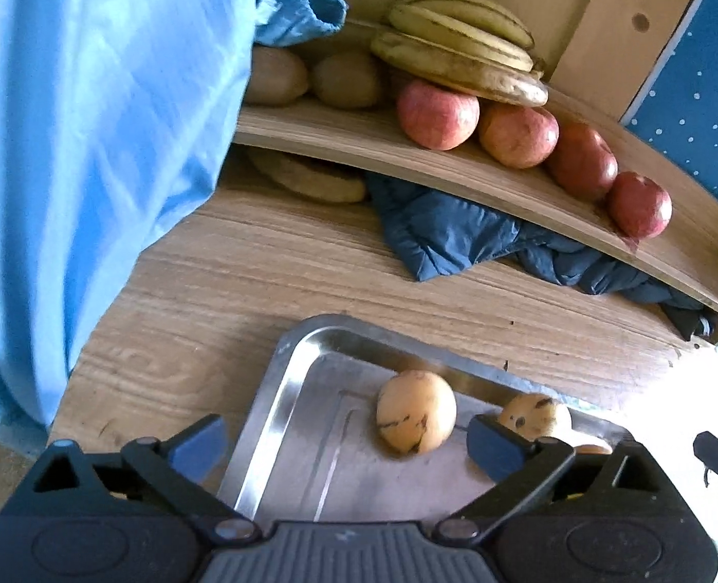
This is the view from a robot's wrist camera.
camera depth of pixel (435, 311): 276 millimetres
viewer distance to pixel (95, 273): 186 millimetres
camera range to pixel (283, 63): 249 millimetres
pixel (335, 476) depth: 194 millimetres
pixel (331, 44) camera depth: 258 millimetres
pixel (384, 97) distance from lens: 278 millimetres
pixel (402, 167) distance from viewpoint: 261 millimetres
